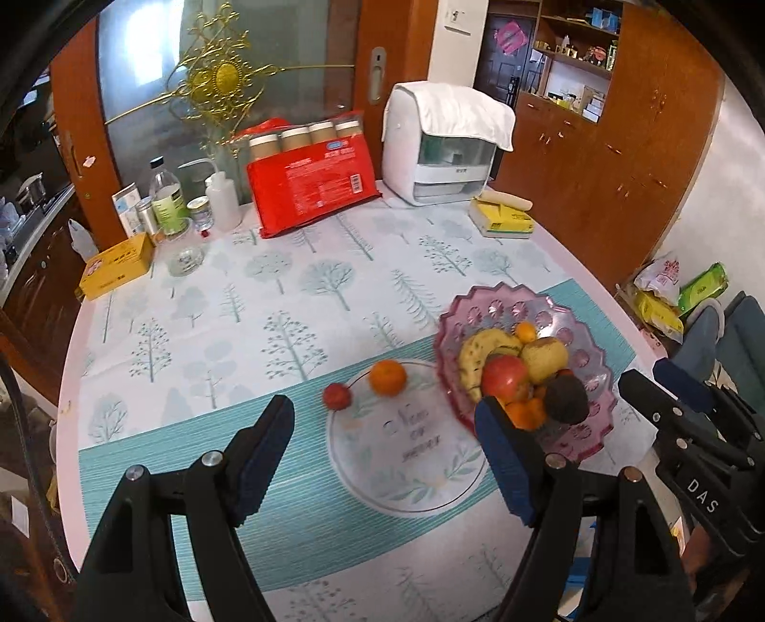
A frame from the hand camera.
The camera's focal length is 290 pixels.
Should I advise someone starting from the orange at pixel (386, 374) to search to the right in the image for the red apple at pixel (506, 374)? -> yes
If a curtain were drawn across the photo starting from the right edge, would the red apple be hidden before the centre is? -> yes
